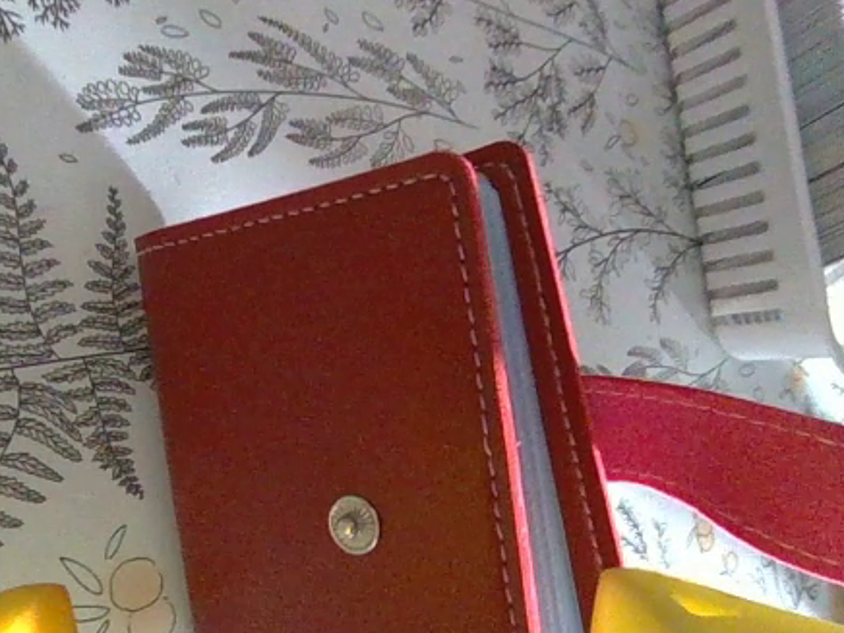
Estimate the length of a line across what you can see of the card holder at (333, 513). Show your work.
Real size ≈ 10.6 cm
Opposite edges: (178, 528), (814, 422)
Apparent size = √((814 − 178)² + (528 − 422)²) = 645 px
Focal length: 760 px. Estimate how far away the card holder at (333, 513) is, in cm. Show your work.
Distance from the camera = focal length × real size ÷ apparent size = 760 × 10.6 ÷ 645 = 12.5 cm
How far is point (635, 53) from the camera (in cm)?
26.1
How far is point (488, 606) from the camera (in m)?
0.104
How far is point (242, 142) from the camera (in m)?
0.170
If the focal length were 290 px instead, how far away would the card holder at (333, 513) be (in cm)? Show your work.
Distance from the camera = focal length × real size ÷ apparent size = 290 × 10.6 ÷ 645 = 4.8 cm
